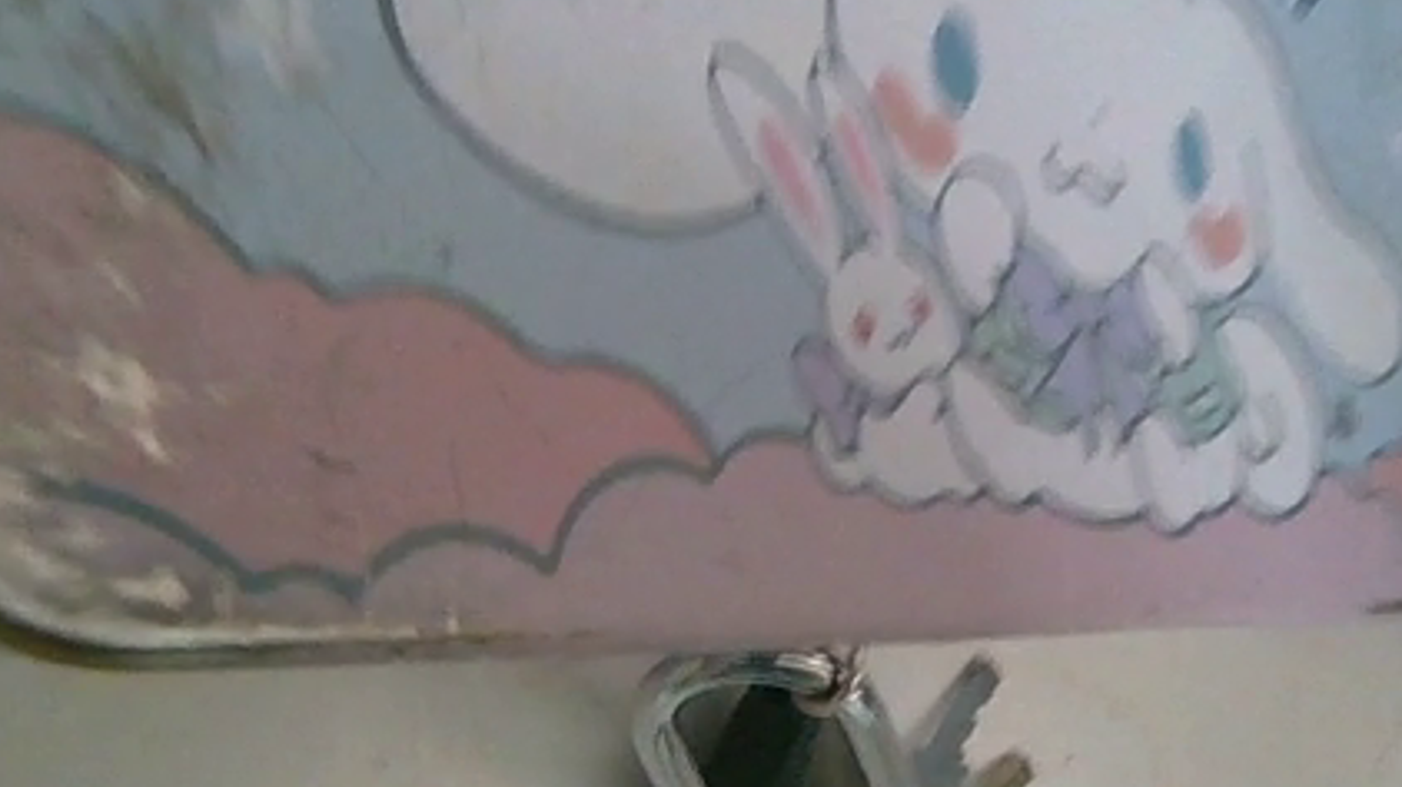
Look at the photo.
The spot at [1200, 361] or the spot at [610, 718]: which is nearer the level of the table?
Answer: The spot at [610, 718] is lower.
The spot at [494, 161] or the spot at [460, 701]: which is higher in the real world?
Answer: The spot at [494, 161] is higher.
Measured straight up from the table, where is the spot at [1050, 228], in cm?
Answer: Its height is 7.5 centimeters.
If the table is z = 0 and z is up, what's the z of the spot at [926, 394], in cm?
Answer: Its height is 7.5 centimeters.
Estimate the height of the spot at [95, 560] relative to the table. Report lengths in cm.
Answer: Its height is 7.5 centimeters.
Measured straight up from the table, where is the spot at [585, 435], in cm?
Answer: Its height is 7.5 centimeters.
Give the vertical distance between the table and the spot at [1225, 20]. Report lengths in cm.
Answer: It's 7.5 centimeters up.
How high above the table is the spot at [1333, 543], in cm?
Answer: It's 7.5 centimeters up.
